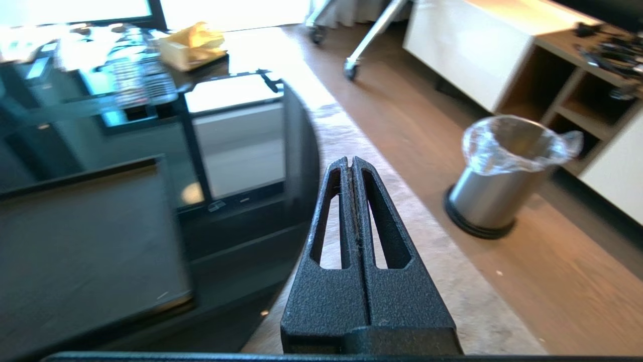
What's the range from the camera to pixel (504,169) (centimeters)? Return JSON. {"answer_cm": 79.4}
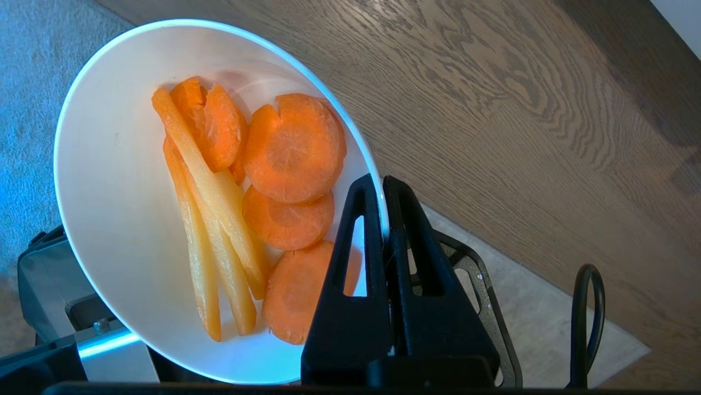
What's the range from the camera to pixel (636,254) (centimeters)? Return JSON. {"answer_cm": 86.1}
